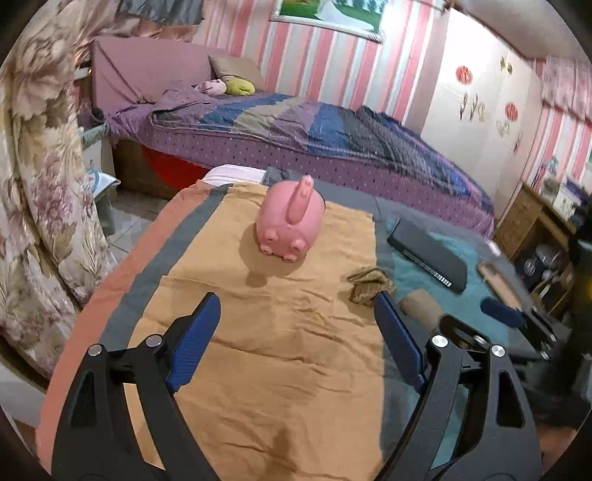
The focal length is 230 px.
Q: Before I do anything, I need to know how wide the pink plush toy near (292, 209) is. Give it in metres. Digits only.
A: 0.069
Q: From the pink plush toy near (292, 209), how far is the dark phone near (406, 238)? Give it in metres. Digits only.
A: 0.197
